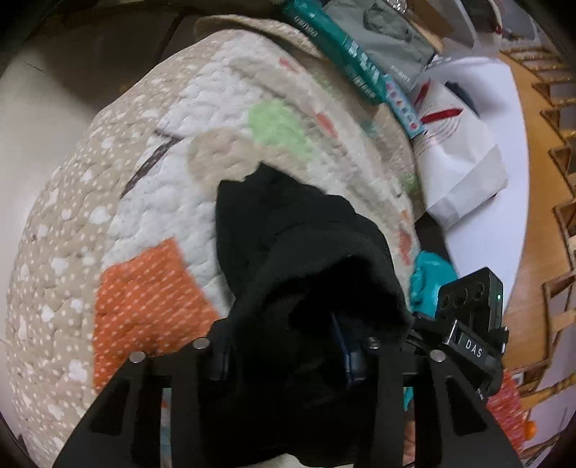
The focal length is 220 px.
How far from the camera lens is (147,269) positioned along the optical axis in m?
0.11

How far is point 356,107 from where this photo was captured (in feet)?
1.48

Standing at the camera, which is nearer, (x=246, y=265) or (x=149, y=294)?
(x=149, y=294)

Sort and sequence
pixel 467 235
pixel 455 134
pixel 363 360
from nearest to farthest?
pixel 363 360 < pixel 455 134 < pixel 467 235

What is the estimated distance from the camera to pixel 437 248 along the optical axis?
1.932 ft

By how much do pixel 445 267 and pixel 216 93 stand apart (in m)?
0.61

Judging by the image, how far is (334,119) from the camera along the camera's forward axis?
0.34 metres

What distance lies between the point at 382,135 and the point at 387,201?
0.869 ft

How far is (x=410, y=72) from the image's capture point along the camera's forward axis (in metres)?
0.47

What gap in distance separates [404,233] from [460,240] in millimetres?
407

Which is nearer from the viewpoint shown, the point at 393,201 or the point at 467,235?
the point at 393,201

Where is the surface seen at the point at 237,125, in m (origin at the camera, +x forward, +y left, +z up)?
(0.178, 0.045, 0.107)

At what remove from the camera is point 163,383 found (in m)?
0.06

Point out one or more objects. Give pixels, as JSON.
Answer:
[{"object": "black pants", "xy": [298, 273]}]

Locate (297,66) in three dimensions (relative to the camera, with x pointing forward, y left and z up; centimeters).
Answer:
(30.9, -1.8, 31.9)

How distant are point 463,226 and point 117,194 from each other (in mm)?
935

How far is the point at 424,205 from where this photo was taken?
0.65 m

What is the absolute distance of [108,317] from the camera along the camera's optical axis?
0.09 metres
